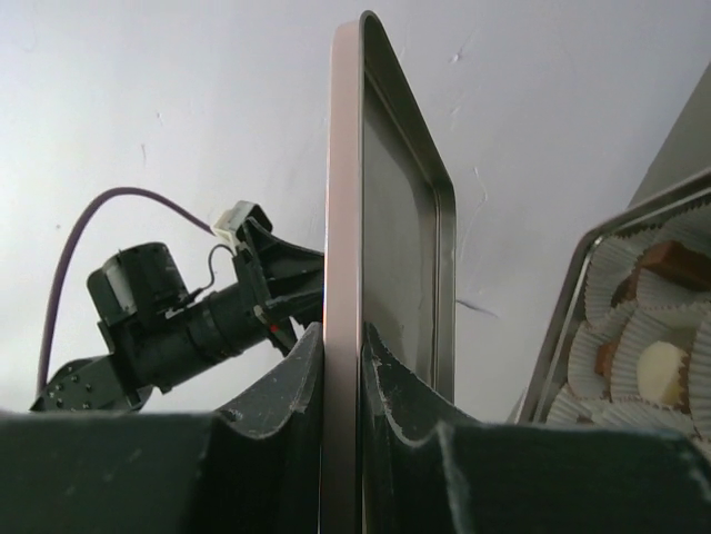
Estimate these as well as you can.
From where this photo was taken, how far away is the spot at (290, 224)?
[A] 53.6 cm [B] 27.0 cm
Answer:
[A]
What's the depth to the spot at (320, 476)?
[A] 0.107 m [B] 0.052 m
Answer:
[A]
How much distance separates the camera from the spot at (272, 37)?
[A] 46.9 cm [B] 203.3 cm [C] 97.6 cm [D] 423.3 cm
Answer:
[A]
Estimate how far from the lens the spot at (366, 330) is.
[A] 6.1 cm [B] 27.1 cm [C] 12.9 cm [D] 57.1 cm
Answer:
[C]
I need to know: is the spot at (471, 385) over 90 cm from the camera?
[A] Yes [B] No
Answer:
[B]
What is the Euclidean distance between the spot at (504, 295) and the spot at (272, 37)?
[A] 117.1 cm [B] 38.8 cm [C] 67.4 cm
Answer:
[B]
